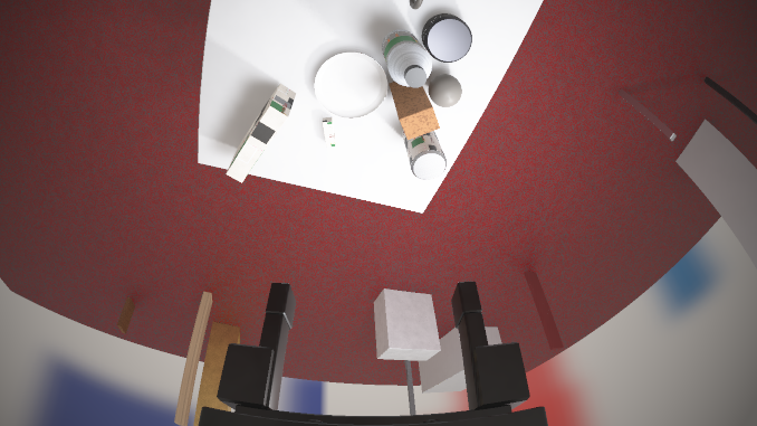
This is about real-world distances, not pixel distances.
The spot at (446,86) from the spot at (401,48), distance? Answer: about 13.4 cm
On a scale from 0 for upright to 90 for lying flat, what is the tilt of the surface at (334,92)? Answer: about 90 degrees
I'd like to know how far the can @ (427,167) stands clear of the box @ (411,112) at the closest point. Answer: about 4.9 cm
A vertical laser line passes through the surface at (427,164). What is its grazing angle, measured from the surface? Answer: about 90 degrees
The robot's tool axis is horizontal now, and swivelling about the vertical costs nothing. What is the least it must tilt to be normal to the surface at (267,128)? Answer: about 90 degrees
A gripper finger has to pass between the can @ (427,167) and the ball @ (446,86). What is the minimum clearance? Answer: about 4.9 cm
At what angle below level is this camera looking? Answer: about 45 degrees
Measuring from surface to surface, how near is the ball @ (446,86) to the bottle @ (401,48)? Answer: about 4.5 cm
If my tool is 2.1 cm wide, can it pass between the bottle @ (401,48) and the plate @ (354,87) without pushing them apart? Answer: no
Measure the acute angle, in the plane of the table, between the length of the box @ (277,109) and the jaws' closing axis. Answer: about 49 degrees
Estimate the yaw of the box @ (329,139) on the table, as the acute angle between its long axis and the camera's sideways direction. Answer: about 88 degrees
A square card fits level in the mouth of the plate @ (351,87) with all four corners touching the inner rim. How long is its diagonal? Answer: about 13.1 cm
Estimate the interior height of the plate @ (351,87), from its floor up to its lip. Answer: about 1.2 cm
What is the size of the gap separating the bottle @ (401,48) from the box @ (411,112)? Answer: about 2.6 cm
